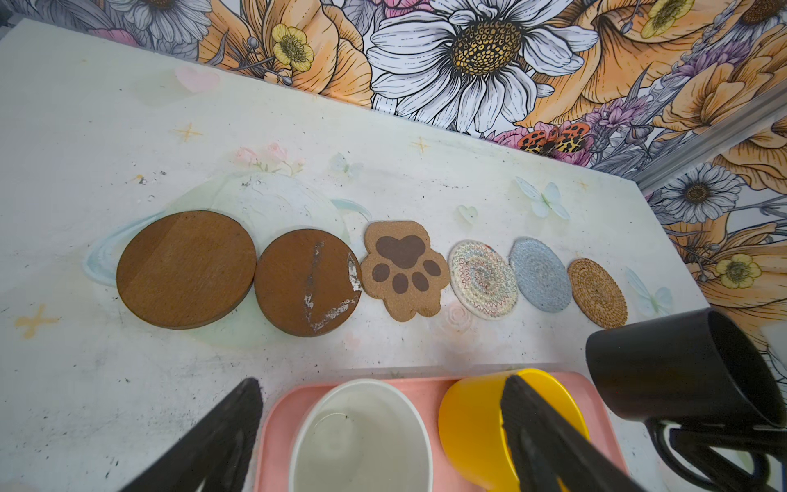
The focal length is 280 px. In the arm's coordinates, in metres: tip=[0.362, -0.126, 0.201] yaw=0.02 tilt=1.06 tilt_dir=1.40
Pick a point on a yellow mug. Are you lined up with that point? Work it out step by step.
Yellow mug: at (472, 417)
Where the gripper would land, going straight down: (313, 415)
Error right in the picture ≈ 0.114 m
Error up in the picture ≈ -0.003 m
Picture right, in the arm's axes = (cos(yaw), sin(yaw)) = (cos(0.02), sin(0.02)) = (1.000, 0.020)
Picture up, in the arm's axes = (-sin(yaw), cos(yaw)) = (-0.020, 1.000)
Move = error right × picture right + error up × picture up = 0.114 × (1.000, 0.020) + (-0.003) × (-0.020, 1.000) = (0.114, -0.001) m
New position = tip + move = (0.362, -0.126) + (0.114, -0.001) = (0.476, -0.127) m
Length of the move = √(0.114² + (-0.001)²) = 0.114 m
Lined up (within 0.02 m)? 0.114 ≥ 0.02, so no
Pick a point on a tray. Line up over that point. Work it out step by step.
Tray: at (281, 409)
Where the gripper would land, going straight down: (313, 415)
Error right in the picture ≈ -0.029 m
Error up in the picture ≈ 0.005 m
Picture right, in the arm's axes = (cos(yaw), sin(yaw)) = (cos(0.02), sin(0.02)) = (1.000, 0.020)
Picture up, in the arm's axes = (-sin(yaw), cos(yaw)) = (-0.020, 1.000)
Move = error right × picture right + error up × picture up = -0.029 × (1.000, 0.020) + 0.005 × (-0.020, 1.000) = (-0.029, 0.004) m
New position = tip + move = (0.362, -0.126) + (-0.029, 0.004) = (0.333, -0.122) m
Length of the move = √((-0.029)² + 0.004²) = 0.029 m
Lined up already (within 0.02 m)? 0.029 ≥ 0.02, so no
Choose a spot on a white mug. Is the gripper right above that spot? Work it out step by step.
White mug: at (362, 435)
Where the gripper would land, going straight down: (313, 415)
Error right in the picture ≈ 0.042 m
Error up in the picture ≈ -0.014 m
Picture right, in the arm's axes = (cos(yaw), sin(yaw)) = (cos(0.02), sin(0.02)) = (1.000, 0.020)
Picture up, in the arm's axes = (-sin(yaw), cos(yaw)) = (-0.020, 1.000)
Move = error right × picture right + error up × picture up = 0.042 × (1.000, 0.020) + (-0.014) × (-0.020, 1.000) = (0.042, -0.013) m
New position = tip + move = (0.362, -0.126) + (0.042, -0.013) = (0.404, -0.139) m
Length of the move = √(0.042² + (-0.013)²) = 0.044 m
Lined up (within 0.02 m)? 0.044 ≥ 0.02, so no
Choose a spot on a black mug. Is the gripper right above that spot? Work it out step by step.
Black mug: at (672, 366)
Where the gripper would land, going straight down: (313, 415)
Error right in the picture ≈ 0.267 m
Error up in the picture ≈ 0.028 m
Picture right, in the arm's axes = (cos(yaw), sin(yaw)) = (cos(0.02), sin(0.02)) = (1.000, 0.020)
Picture up, in the arm's axes = (-sin(yaw), cos(yaw)) = (-0.020, 1.000)
Move = error right × picture right + error up × picture up = 0.267 × (1.000, 0.020) + 0.028 × (-0.020, 1.000) = (0.266, 0.033) m
New position = tip + move = (0.362, -0.126) + (0.266, 0.033) = (0.628, -0.093) m
Length of the move = √(0.266² + 0.033²) = 0.268 m
Lined up (within 0.02 m)? 0.268 ≥ 0.02, so no
